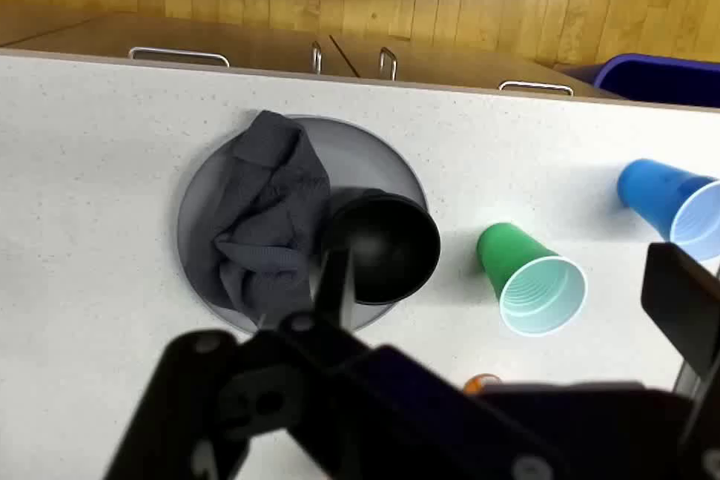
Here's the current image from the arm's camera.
<question>I'm curious how long the cloth located at (255,225) is. Answer in centimetres. Just the number.</question>
<answer>20.7</answer>
<question>Judging from the image, how far is the black bowl located at (380,226) from the cloth located at (255,225)? Answer in centimetres. Just the number.</question>
<answer>12.8</answer>
<question>Does the cloth located at (255,225) stretch wider than 20 cm?</question>
<answer>No</answer>
<question>Camera-to-black bowl range? Answer in centimetres. Just the number.</question>
<answer>56.7</answer>
